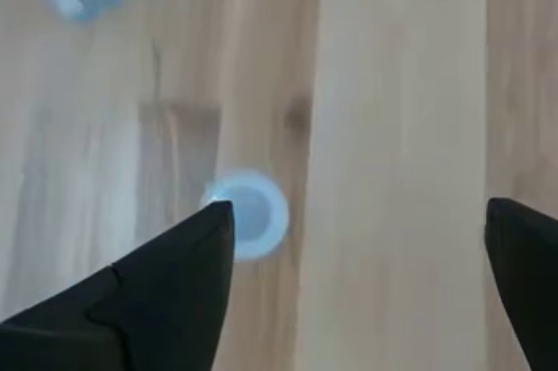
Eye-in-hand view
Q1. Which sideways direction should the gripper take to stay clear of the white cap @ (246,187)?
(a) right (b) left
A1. a

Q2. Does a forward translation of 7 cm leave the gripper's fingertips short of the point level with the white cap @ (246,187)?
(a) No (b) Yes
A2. b

